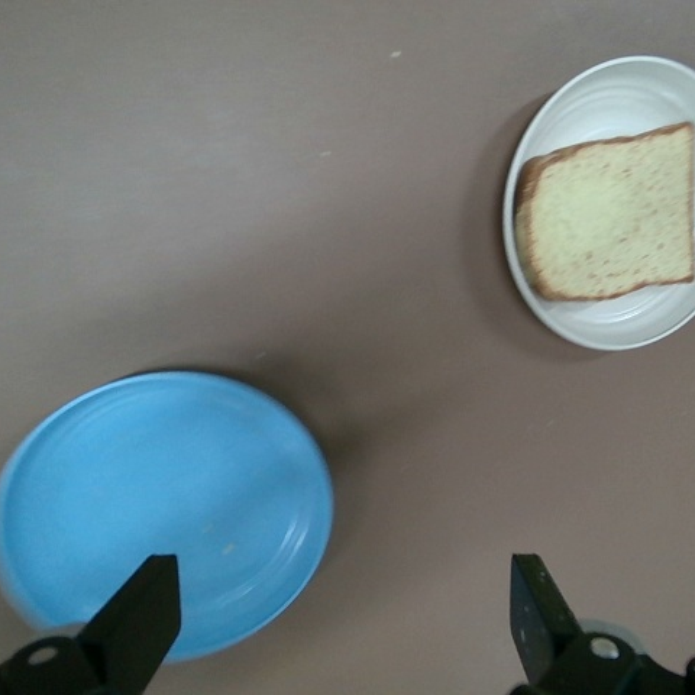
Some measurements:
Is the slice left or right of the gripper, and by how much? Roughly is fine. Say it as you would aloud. right sixteen centimetres
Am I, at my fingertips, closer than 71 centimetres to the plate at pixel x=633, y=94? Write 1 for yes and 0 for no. 1
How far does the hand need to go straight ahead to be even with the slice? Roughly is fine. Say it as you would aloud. twenty-four centimetres
